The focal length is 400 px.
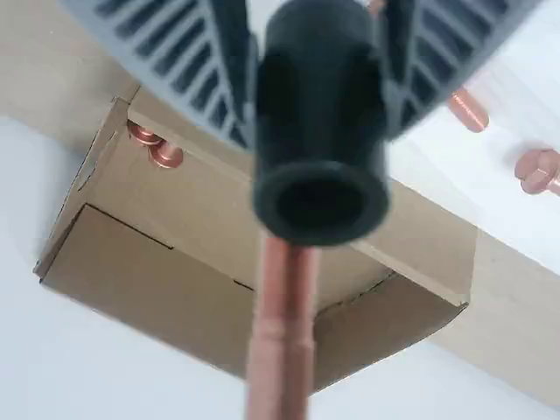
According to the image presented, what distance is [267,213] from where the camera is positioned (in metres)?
0.119

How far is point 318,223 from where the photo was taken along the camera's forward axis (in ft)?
0.398

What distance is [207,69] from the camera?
106 millimetres

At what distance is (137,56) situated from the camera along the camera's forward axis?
0.095 m

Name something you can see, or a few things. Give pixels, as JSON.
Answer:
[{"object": "copper shaft", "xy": [280, 342]}]

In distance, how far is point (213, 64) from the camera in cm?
10.5
